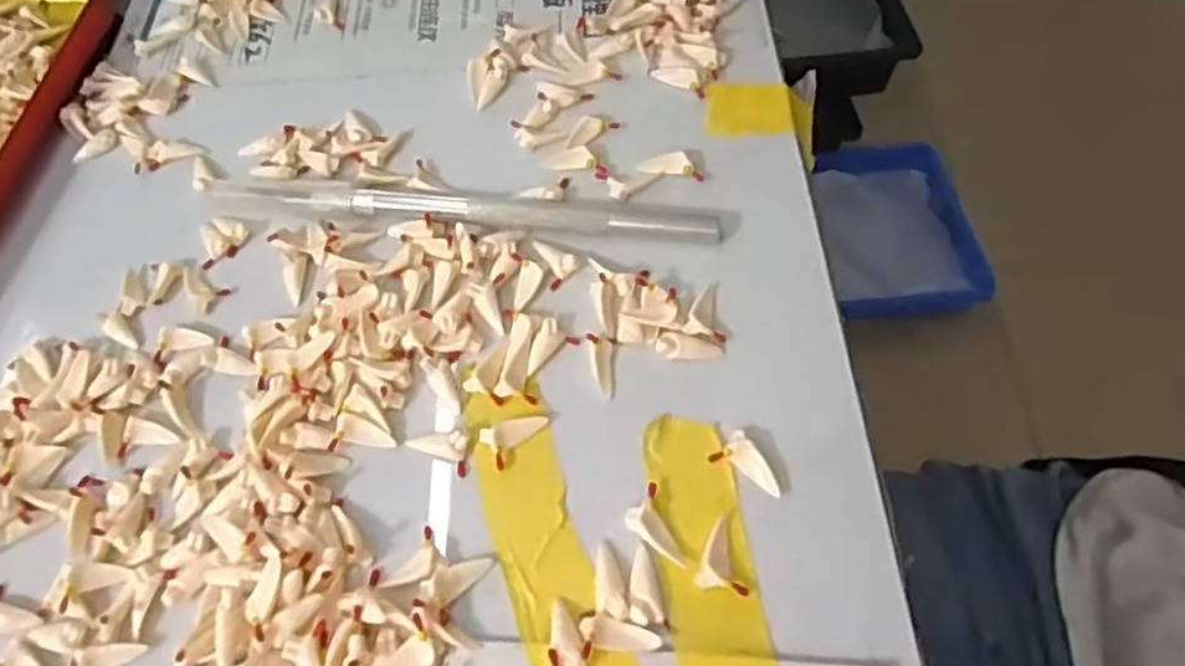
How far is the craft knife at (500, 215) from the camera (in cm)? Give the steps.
Opposite edges: (207, 189), (732, 228)
Real size across the view: about 15.1 cm
Size in pixels = sqrt((732 - 207)^2 + (228 - 189)^2) = 526 px
Focal length: about 790 px
Distance from the camera = focal length * real size / size in pixels = 790 * 15.1 / 526 = 22.7 cm
